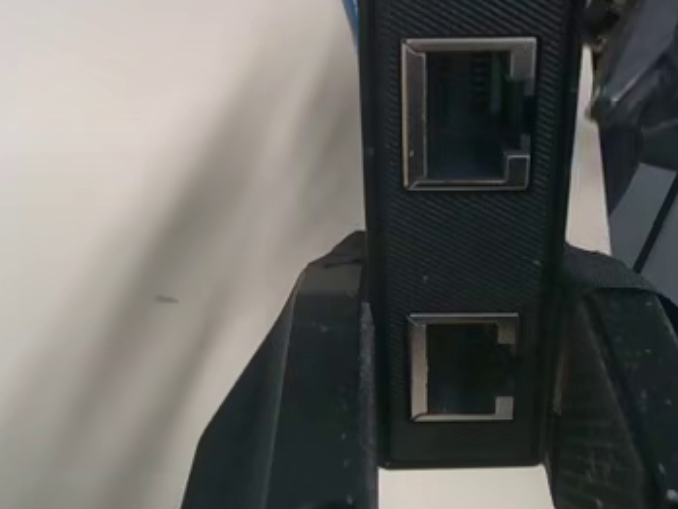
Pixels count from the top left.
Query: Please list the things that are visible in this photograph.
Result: The photograph shows a black device with two rectangular metal-framed ports, two black gripper jaws, a pale surface, and part of some dark equipment at the upper right.
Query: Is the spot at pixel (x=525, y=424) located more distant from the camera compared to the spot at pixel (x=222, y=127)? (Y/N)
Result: N
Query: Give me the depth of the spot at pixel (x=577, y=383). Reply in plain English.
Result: Roughly 3.0 inches from the viewpoint.
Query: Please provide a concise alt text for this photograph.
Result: A black device with two metal-framed ports sits between the dark jaws of a gripper above a pale surface.
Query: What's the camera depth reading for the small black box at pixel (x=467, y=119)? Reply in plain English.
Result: Around 2.9 inches.
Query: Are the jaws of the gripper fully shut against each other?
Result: No, the jaws are apart, with a black object between them.
